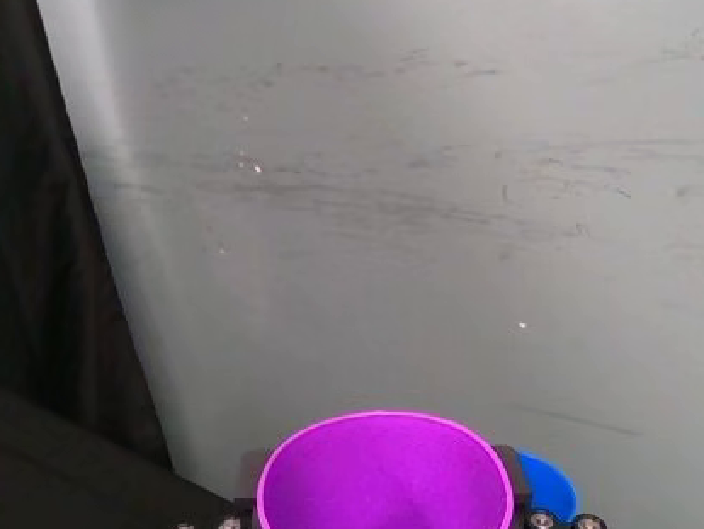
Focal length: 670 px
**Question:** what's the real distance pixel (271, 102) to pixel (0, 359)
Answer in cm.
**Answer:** Somewhere around 46.6 centimetres.

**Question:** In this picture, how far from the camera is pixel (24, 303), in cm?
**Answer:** Roughly 83.3 centimetres.

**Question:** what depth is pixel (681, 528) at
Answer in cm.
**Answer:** 62.3 centimetres or so.

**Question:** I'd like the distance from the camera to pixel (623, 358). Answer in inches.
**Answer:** Somewhere near 23.5 inches.

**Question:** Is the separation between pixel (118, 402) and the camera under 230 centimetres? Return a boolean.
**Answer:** True

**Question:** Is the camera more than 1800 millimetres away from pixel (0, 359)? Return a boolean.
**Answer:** False

